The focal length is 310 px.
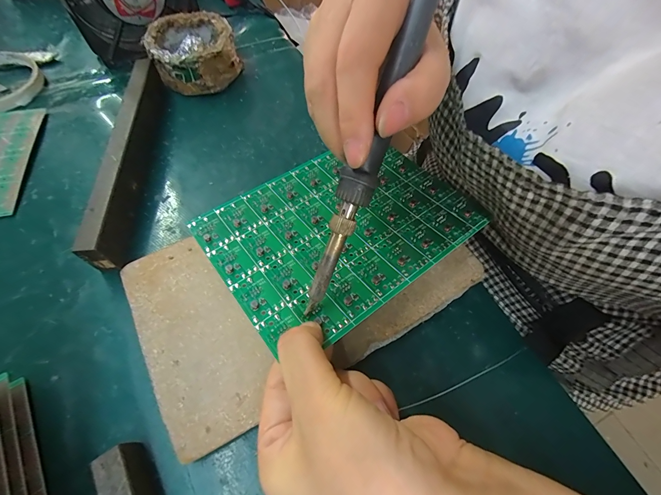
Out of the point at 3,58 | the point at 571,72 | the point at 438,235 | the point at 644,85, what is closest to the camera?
the point at 644,85

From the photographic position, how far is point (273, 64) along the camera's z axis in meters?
0.35

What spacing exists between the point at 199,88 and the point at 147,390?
0.28 metres

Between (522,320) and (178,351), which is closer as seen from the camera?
(178,351)

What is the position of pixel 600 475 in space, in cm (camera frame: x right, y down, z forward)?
(14.2, 12.0, 16.4)

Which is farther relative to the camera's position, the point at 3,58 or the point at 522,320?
the point at 3,58

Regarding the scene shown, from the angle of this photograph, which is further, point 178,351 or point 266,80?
point 266,80

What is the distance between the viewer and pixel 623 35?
138mm

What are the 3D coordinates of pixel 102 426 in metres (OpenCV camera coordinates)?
(-0.126, 0.099, 0.173)

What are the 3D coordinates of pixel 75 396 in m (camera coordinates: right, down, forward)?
(-0.147, 0.086, 0.180)

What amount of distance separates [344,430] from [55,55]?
0.47 meters

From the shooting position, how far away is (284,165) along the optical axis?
275mm

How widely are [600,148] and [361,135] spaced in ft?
0.34

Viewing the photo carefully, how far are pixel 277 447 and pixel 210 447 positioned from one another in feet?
0.17

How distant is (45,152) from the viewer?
0.28 metres

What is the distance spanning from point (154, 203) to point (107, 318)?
95mm

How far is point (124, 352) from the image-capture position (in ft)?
0.63

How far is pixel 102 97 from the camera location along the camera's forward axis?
0.31 m

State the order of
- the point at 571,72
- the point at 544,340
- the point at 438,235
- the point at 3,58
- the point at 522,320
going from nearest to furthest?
the point at 571,72 < the point at 438,235 < the point at 544,340 < the point at 522,320 < the point at 3,58

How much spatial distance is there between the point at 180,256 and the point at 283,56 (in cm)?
26.8

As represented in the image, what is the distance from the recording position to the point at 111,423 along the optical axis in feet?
0.57

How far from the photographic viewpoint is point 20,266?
0.22m

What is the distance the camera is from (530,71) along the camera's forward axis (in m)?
0.17
